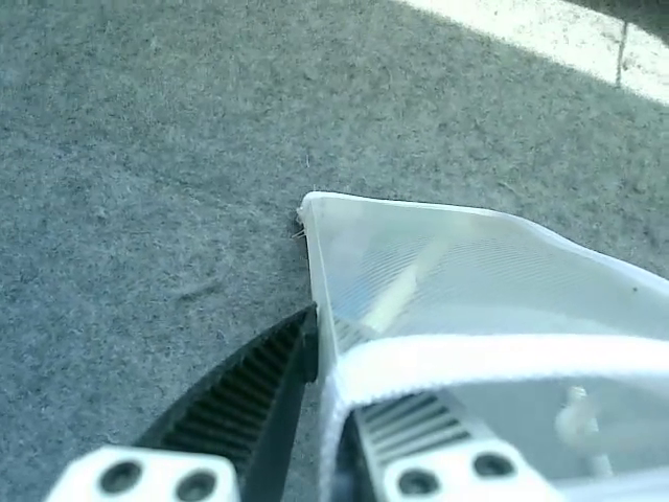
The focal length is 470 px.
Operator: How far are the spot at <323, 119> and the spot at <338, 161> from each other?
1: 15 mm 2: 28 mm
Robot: 2: 28 mm
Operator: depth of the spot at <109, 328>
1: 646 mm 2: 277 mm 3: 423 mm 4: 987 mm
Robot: 2: 277 mm
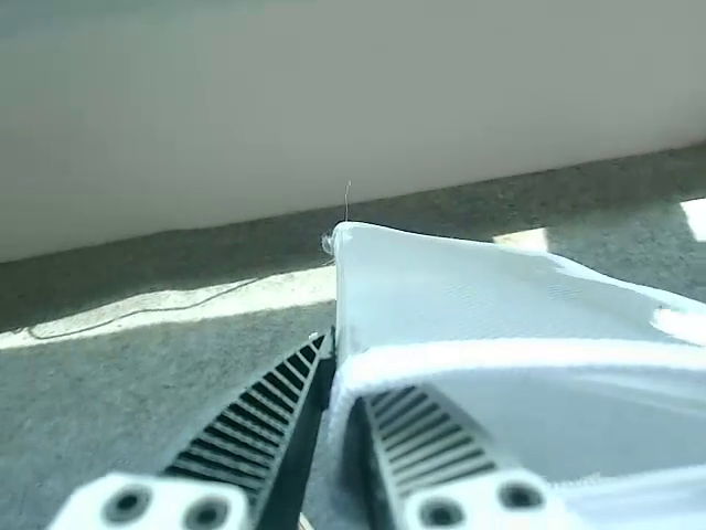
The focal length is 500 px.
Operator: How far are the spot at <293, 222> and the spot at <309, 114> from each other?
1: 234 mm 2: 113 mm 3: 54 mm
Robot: 2: 113 mm
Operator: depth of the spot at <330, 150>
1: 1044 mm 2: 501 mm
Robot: 2: 501 mm
